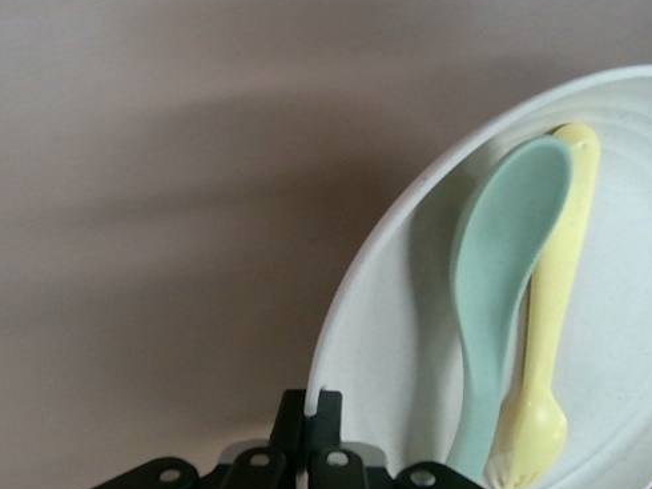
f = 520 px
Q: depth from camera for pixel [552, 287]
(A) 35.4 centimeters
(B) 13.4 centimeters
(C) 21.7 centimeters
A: (C)
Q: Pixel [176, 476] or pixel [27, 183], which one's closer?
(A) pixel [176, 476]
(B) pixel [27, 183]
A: (A)
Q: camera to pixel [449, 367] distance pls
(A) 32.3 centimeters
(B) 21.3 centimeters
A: (B)
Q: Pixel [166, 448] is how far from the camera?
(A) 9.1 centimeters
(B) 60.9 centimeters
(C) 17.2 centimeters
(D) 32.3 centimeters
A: (D)
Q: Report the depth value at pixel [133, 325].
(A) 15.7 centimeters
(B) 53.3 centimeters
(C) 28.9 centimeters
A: (C)
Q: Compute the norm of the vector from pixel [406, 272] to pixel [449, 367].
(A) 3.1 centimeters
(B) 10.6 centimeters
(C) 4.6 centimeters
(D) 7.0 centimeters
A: (C)
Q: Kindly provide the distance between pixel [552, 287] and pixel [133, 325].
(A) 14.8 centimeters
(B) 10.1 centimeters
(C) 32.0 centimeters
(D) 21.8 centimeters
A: (D)
